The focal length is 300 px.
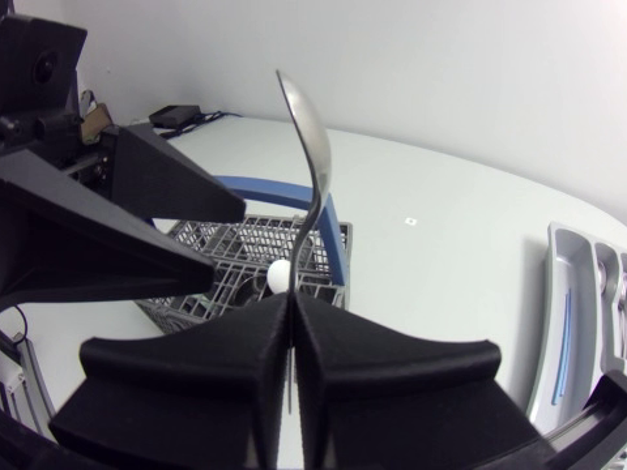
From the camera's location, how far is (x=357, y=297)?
1.268ft

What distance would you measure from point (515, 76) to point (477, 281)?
41.2 centimetres

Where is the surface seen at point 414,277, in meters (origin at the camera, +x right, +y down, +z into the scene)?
(0.142, 0.060, 0.398)

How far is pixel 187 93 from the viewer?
1.039m

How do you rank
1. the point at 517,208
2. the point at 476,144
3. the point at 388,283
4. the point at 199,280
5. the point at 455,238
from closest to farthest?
the point at 199,280, the point at 388,283, the point at 455,238, the point at 517,208, the point at 476,144

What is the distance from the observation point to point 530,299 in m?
0.332

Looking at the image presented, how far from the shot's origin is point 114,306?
15.93 inches

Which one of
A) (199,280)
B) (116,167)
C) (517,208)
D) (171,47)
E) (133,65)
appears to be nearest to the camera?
(199,280)

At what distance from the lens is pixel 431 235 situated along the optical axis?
1.476 ft

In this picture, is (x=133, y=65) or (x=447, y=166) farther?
(x=133, y=65)

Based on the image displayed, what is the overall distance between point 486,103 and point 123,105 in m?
1.899

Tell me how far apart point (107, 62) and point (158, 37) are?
744mm

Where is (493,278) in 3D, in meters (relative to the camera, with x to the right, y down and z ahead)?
(0.260, 0.066, 0.371)

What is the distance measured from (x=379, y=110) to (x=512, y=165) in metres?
0.347

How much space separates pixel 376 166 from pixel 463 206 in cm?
20.7

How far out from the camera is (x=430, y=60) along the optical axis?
0.511 meters

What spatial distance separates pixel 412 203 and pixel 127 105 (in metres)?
1.747

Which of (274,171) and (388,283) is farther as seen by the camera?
(274,171)

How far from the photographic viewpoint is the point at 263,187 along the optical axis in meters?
0.212

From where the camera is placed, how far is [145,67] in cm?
106.9

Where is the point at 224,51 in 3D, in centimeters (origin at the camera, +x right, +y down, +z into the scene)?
(-28.1, -58.9, 79.1)

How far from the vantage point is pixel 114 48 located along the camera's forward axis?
1117 millimetres

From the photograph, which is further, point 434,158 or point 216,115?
point 216,115
